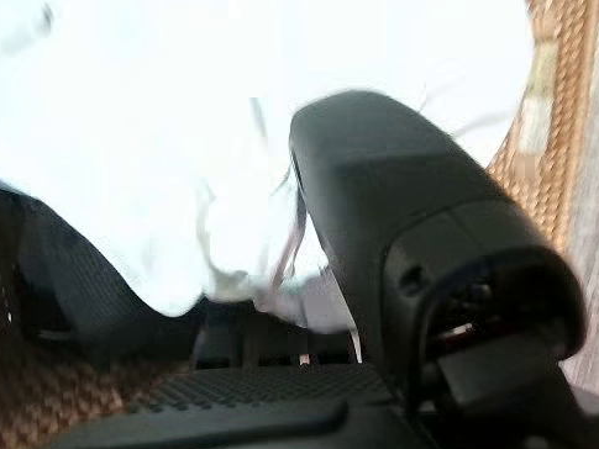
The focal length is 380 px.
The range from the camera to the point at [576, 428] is 4.7 cm.
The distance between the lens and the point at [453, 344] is 5.1 cm.
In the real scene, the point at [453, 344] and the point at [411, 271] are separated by 1.2 cm, point to point.
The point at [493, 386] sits 4.6 cm from the camera.
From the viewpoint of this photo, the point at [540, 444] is 4.7 cm away.
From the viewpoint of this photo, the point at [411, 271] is 5.0 cm away.
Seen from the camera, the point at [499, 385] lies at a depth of 4.6 cm.
